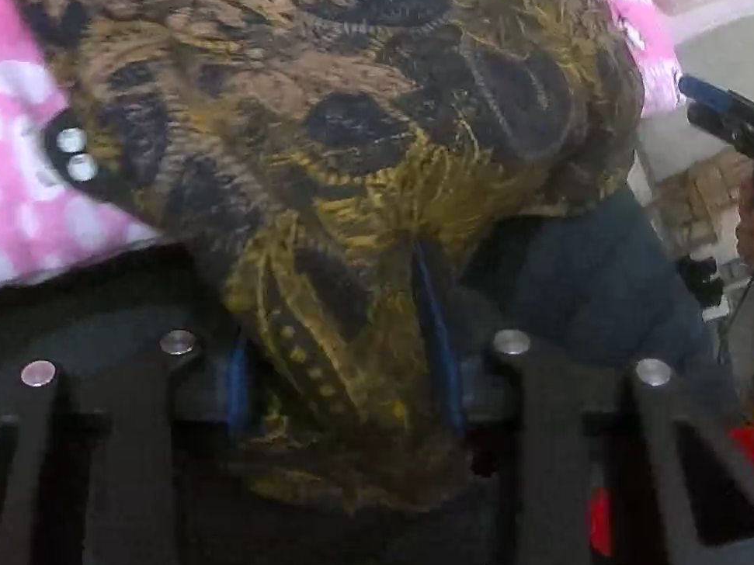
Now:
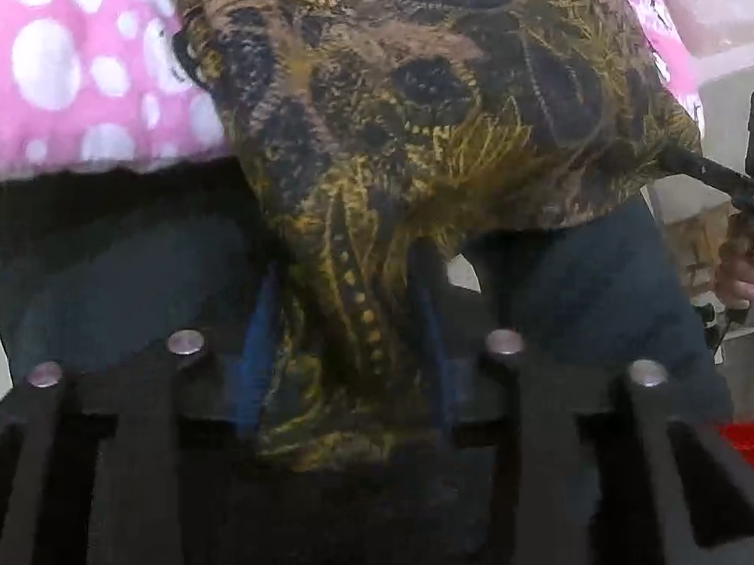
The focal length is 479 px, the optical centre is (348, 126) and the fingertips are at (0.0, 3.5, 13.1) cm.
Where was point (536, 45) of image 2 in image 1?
[486, 53]
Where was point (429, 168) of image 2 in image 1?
[369, 218]
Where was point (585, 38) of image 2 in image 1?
[543, 28]
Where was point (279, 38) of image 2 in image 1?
[173, 89]
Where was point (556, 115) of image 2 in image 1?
[518, 128]
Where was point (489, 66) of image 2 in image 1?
[425, 95]
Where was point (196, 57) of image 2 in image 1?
[81, 141]
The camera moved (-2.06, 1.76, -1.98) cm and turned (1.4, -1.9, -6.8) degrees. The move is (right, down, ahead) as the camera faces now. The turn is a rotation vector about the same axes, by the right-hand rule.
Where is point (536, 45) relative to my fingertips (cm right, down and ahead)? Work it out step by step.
In image 1: (486, 53)
Lens distortion: too large to triangulate
Estimated depth ≈ 18.6 cm
Right of the camera ≈ 7.8 cm
Down from the camera ≈ -3.4 cm
From the fingertips = (right, down, depth) - fingertips = (7.8, -3.4, 18.6) - (0.0, 3.5, 13.1) = (7.8, -6.9, 5.5) cm
Between the fingers? no
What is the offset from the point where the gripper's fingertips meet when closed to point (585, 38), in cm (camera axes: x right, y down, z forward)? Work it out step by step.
In image 1: (543, 28)
Lens distortion: too large to triangulate
Estimated depth ≈ 24.0 cm
Right of the camera ≈ 13.2 cm
Down from the camera ≈ -4.9 cm
From the fingertips = (right, down, depth) - fingertips = (13.2, -4.9, 24.0) - (0.0, 3.5, 13.1) = (13.2, -8.4, 10.9) cm
Between the fingers? no
